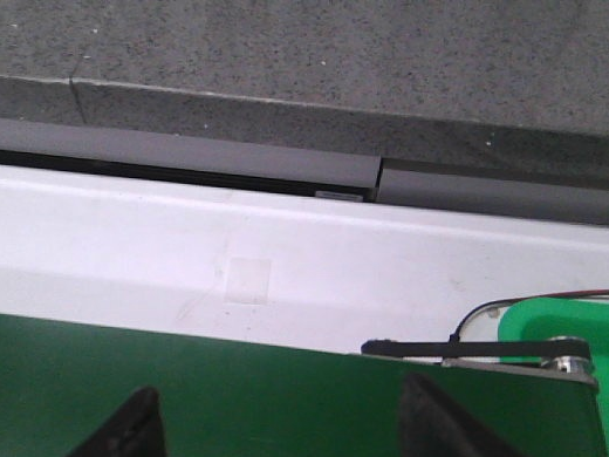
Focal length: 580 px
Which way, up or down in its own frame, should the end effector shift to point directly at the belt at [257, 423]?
down
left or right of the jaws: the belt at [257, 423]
left
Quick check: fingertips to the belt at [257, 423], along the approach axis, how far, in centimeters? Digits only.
13.8
